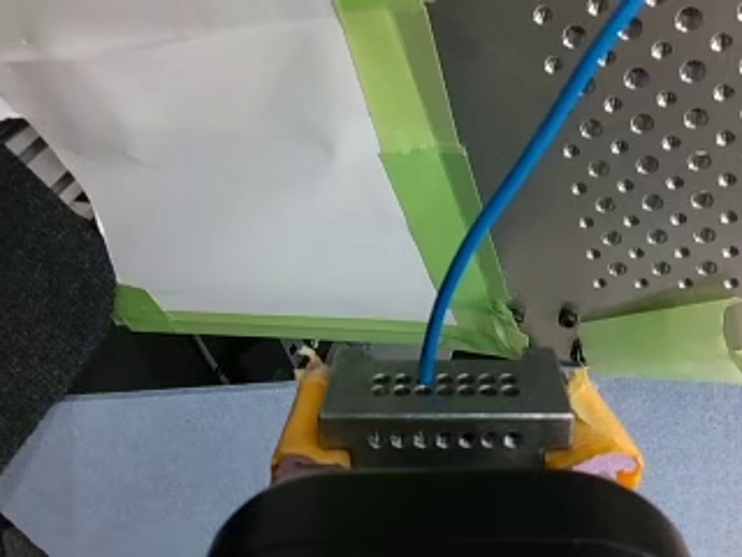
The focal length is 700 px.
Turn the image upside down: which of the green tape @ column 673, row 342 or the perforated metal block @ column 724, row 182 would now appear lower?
the perforated metal block
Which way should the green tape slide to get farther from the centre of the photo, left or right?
right
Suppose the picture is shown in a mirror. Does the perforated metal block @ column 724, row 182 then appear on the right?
no
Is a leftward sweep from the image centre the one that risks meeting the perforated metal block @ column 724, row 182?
no
